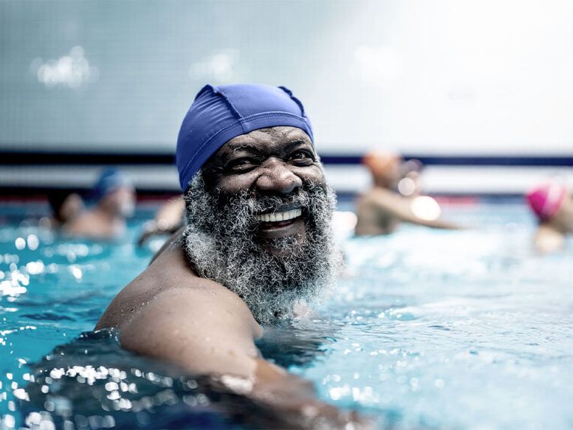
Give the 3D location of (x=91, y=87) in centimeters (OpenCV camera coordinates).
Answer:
(-311, -204, 1143)

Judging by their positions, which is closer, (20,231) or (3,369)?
(3,369)

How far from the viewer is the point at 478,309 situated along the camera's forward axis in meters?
2.92

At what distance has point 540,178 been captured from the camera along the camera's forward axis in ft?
35.1

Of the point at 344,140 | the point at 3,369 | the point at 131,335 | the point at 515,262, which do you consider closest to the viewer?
the point at 131,335

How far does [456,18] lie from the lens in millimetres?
10992

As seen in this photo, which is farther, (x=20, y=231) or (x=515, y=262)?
(x=20, y=231)

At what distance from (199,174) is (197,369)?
87cm

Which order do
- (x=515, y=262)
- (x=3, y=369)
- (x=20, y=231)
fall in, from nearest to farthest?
(x=3, y=369)
(x=515, y=262)
(x=20, y=231)

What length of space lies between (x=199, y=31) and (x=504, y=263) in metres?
7.67

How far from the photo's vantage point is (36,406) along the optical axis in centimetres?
166

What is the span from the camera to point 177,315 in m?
1.60

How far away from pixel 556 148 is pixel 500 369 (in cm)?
954

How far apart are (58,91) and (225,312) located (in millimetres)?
10680

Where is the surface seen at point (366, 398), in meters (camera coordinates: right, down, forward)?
(0.19, 0.45, 1.70)

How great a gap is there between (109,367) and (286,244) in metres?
0.65

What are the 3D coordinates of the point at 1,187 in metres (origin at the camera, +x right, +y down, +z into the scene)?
(-4.57, -0.44, 11.54)

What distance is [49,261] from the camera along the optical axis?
5.39 m

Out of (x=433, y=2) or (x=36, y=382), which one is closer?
(x=36, y=382)

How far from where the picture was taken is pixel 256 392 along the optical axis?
57.0 inches

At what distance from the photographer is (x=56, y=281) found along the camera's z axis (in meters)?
4.16

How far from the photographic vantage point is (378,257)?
580 cm

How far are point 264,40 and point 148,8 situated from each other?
192 cm
